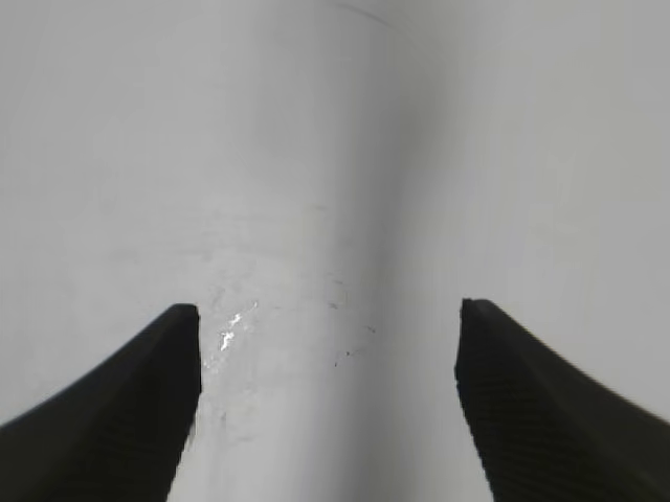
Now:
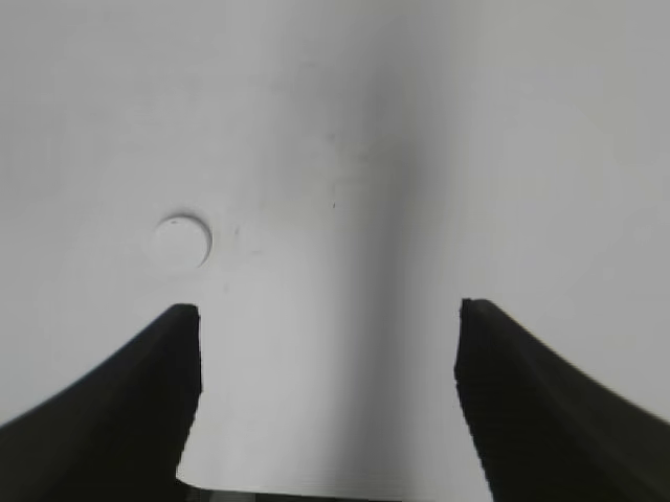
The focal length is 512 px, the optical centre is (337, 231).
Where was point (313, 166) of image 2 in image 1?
[317, 343]
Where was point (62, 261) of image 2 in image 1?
hidden
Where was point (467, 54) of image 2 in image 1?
[497, 217]
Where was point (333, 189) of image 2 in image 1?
[339, 368]
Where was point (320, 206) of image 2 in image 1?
[325, 386]
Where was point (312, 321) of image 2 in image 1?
out of view
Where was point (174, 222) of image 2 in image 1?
hidden
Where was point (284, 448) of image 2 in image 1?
out of view
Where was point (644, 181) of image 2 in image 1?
out of view
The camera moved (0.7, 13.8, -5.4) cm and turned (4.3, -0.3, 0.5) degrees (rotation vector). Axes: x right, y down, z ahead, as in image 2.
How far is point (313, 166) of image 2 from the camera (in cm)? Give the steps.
In image 1: (317, 343)
Lens distortion: small
With the camera's turn undone = (317, 343) rotated by (-4.3, 0.3, -0.5) degrees = (320, 384)
Disparity in y = 384 - 166 = 218 px
Pixels from centre = 384 - 231 = 153 px
Depth = (focal length · move down - pixels from centre · move ahead) / disparity = (512 · 13.8 - 153 · (-5.4)) / 218 = (7065.6 - (-826.2)) / 218 = 7891.8 / 218 = 36.2 cm
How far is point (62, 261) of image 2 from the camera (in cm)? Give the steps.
In image 1: hidden, so can't triangulate
Depth by eye ≈ 35.9 cm
